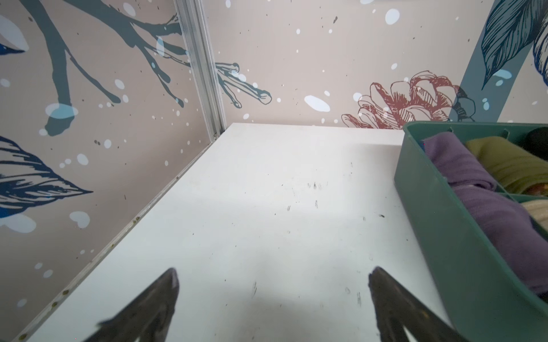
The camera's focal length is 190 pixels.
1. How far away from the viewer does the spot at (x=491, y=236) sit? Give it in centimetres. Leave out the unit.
13.6
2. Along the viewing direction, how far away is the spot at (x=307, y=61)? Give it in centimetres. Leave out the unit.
42.5
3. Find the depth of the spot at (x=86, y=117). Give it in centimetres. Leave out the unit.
26.1
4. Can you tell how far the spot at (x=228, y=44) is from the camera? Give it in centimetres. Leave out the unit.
44.4
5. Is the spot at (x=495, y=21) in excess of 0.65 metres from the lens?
no
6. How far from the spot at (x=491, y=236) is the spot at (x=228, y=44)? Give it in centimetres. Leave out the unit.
50.8
